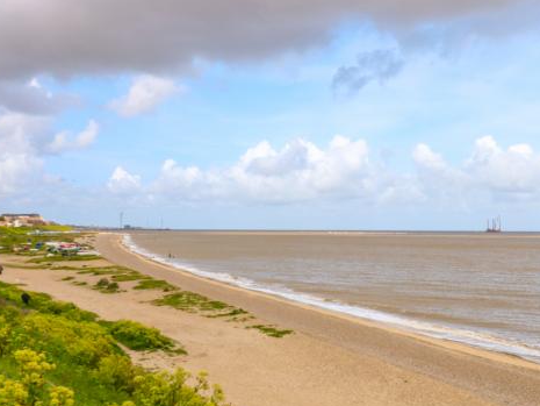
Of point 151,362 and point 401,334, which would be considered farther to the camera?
point 401,334

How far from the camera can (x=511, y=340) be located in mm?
25712

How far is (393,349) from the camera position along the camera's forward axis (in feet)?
75.6

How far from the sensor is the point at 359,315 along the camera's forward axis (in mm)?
33575

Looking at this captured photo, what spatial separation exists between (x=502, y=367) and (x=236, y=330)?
1267 centimetres

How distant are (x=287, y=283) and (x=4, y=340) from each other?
145 ft

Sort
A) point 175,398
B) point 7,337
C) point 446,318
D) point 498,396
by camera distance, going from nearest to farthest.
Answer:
point 175,398, point 7,337, point 498,396, point 446,318

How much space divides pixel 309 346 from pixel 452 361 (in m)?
6.18

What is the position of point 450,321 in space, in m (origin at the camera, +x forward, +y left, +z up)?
(31.27, -10.85, -7.17)

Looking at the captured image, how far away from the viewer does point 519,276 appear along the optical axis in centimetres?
5882

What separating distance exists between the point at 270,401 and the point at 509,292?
115 ft

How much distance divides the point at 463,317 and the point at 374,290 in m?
15.0

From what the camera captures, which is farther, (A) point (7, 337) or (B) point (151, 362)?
(B) point (151, 362)

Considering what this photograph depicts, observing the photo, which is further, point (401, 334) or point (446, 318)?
point (446, 318)

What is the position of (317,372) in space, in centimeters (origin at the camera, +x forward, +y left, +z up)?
(1917, -174, -614)

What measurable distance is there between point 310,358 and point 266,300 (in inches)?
691

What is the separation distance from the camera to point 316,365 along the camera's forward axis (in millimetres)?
20201

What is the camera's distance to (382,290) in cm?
4722

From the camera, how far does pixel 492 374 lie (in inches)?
749

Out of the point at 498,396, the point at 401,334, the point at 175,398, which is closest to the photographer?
the point at 175,398

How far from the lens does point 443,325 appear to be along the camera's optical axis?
30.1 m

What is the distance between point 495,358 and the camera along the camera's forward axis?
21.5m

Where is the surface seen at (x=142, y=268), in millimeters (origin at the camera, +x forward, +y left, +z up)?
(66368, 15326, -7949)
